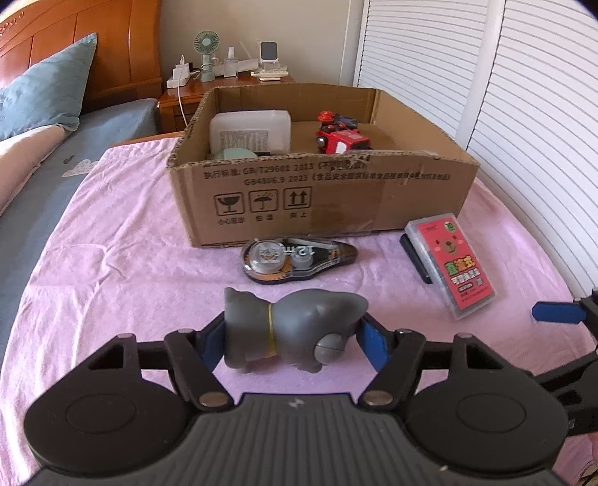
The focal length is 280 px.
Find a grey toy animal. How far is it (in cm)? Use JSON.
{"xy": [308, 328], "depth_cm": 11.9}
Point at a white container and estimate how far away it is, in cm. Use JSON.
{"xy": [264, 130], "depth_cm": 25.8}
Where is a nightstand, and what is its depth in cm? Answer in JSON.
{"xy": [191, 93], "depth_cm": 73.1}
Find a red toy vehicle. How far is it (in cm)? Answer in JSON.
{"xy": [339, 135], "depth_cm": 26.5}
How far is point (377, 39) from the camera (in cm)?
83.6
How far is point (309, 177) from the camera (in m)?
0.18
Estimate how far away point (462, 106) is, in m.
0.55
